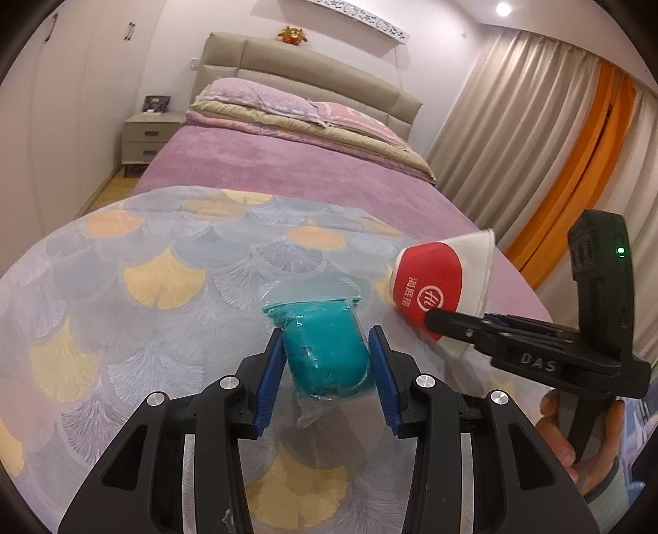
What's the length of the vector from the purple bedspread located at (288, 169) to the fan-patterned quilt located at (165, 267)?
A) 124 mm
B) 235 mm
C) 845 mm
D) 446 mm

C

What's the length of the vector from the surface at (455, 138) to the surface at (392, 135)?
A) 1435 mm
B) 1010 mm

B

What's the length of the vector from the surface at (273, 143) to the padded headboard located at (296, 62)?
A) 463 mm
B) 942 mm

B

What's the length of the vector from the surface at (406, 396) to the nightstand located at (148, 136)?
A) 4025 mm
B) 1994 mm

B

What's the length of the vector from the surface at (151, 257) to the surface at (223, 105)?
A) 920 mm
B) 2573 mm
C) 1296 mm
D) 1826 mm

C

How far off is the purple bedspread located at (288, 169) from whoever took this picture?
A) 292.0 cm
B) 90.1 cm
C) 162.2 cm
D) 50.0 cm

B

